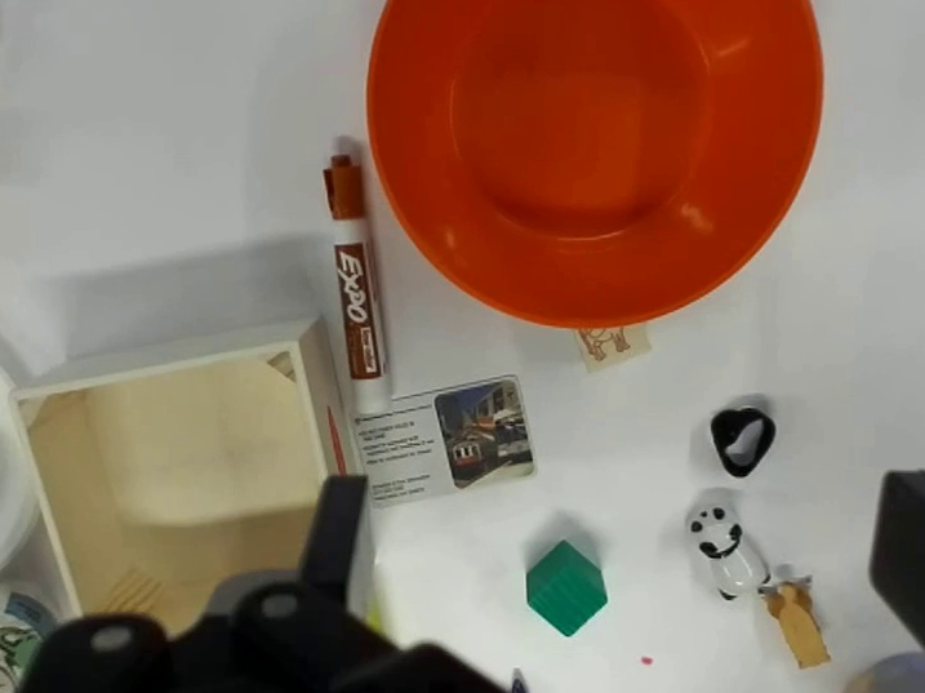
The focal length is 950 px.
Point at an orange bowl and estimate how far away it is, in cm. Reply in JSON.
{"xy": [596, 103], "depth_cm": 42.7}
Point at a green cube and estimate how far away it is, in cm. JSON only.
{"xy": [565, 587], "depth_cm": 47.3}
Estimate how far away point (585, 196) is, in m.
0.44
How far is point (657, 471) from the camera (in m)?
0.48
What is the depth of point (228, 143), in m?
0.45
